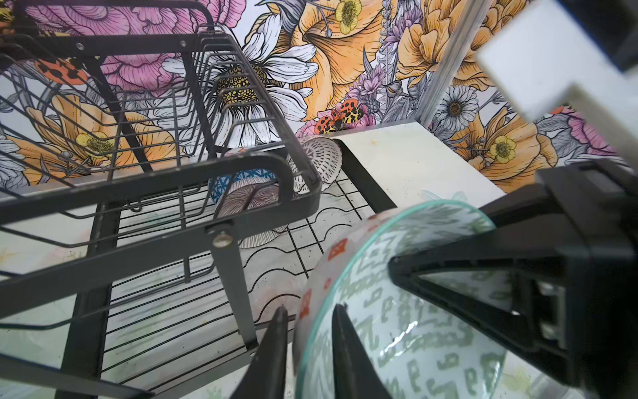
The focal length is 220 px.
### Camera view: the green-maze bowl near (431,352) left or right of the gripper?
To bring the tool in line with the green-maze bowl near (431,352), nudge it right.

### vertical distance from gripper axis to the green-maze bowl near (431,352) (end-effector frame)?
To bring the jaws onto the green-maze bowl near (431,352) vertically in the wrist view, the gripper should travel 0.048 m down.

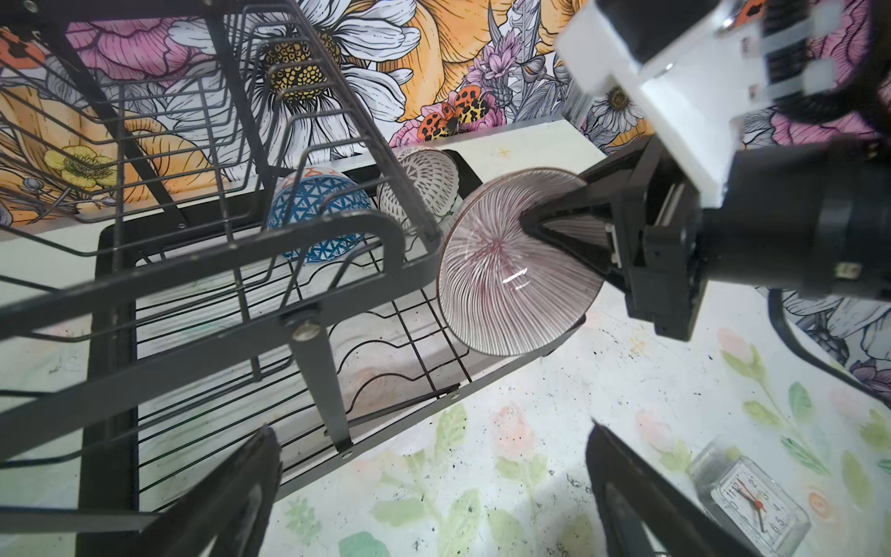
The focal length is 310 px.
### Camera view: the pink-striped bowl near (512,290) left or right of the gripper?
To bring the tool in line with the pink-striped bowl near (512,290), nudge it right.

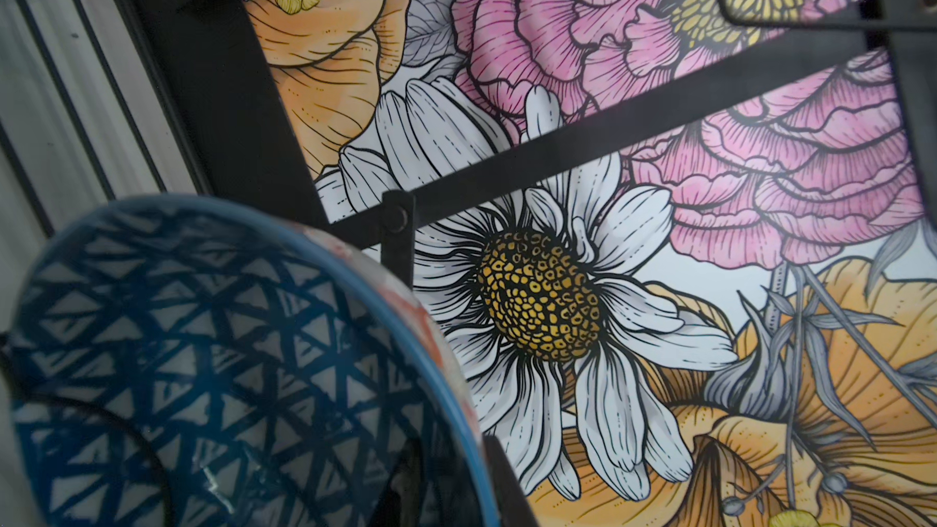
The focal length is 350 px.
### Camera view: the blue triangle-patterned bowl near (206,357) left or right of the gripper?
To bring the tool in line with the blue triangle-patterned bowl near (206,357), nudge it left.

